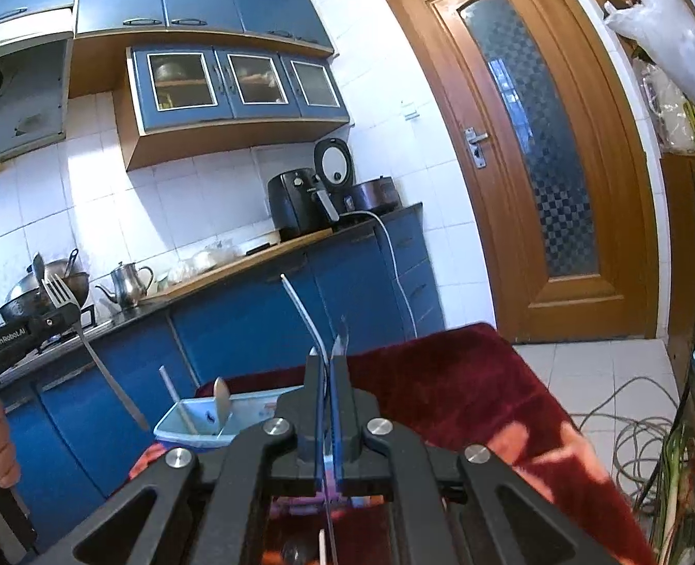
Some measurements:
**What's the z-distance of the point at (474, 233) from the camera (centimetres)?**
139.3

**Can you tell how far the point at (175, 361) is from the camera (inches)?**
25.6

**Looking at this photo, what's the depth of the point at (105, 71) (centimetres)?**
74.6

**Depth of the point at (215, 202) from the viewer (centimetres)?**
127.6

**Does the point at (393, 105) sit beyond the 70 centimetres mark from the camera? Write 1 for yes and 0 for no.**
1

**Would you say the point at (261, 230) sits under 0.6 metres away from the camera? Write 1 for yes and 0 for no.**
0

